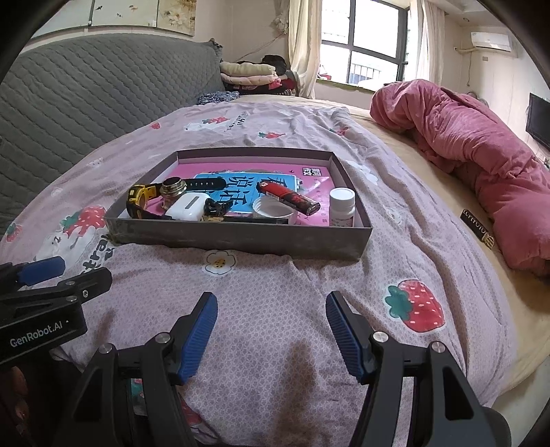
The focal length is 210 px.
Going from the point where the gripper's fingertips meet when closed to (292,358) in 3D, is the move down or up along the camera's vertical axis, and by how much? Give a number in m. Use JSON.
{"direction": "down", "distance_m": 0.046}

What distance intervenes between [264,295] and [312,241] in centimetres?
6.6

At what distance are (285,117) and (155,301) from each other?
734mm

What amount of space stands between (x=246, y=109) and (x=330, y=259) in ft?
2.662

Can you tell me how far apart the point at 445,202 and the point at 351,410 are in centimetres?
45.1

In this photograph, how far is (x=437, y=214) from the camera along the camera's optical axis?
0.279 m

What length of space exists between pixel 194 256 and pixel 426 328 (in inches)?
9.34

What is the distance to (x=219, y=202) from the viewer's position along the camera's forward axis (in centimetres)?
25.8

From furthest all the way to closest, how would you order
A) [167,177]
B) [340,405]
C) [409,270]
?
[167,177] > [409,270] > [340,405]

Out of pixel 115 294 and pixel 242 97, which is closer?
pixel 115 294

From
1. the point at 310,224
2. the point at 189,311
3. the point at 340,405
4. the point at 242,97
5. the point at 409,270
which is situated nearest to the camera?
the point at 340,405

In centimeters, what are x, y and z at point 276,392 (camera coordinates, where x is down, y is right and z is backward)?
(10.3, 0.2, -11.6)

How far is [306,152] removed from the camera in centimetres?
35.3

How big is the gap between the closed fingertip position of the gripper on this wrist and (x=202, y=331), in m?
0.053

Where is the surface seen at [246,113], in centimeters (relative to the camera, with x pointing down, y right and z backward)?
(-49.4, -10.6, -71.0)

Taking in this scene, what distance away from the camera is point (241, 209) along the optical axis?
25.2cm

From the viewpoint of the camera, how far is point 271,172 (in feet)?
1.106

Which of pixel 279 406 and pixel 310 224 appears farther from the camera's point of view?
pixel 310 224

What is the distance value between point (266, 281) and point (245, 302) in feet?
0.093

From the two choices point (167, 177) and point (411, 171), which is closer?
point (167, 177)

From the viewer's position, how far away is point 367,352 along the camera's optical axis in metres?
0.068

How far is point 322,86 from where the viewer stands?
7.377 ft

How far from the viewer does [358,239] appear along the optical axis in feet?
0.618

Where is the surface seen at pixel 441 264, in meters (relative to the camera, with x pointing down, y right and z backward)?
(0.029, 0.202, -0.195)

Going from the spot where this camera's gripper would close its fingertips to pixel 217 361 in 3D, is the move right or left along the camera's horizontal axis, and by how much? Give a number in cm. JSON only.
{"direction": "left", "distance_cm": 4.1}

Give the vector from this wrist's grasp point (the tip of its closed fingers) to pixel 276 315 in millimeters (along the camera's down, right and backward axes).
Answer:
(24, 1, -33)

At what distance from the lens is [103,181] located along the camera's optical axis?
1.031 feet
